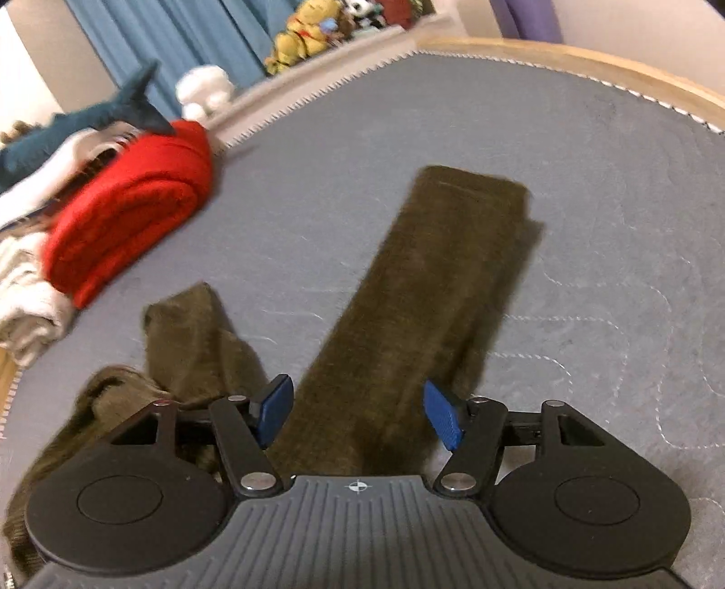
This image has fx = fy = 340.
Q1. Quick one: depth of the folded red blanket @ (131, 209) in millimeters?
A1. Approximately 673 millimeters.

Q2. distance the folded red blanket @ (131, 209) and the grey quilted mattress @ (589, 204)
I need it in millimeters.
A2. Roughly 896 millimeters.

Q3. Relative to the camera, is the point at (448, 119) farther off than the grey quilted mattress @ (589, 204)?
A3. yes

Q4. Find the depth of the point at (621, 158). I need it in millimeters.
A4. About 281 millimeters.

Q5. How far is the point at (537, 229) from me, looking through this camera in millimeters?
A5. The point at (537, 229) sits about 277 millimeters away.

Q6. How far does the point at (525, 483) sit from the point at (621, 158) in millimeters?
A6. Just about 405 millimeters.

